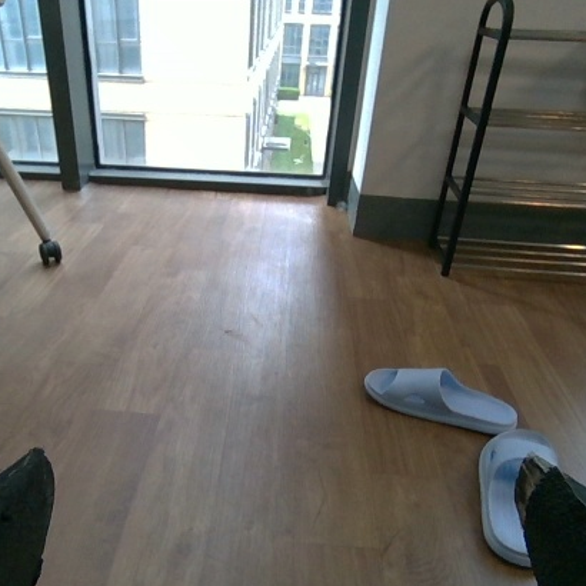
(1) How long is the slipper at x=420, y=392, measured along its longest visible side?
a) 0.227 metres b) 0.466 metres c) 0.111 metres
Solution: a)
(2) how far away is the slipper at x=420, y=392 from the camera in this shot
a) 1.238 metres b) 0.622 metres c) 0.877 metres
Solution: c)
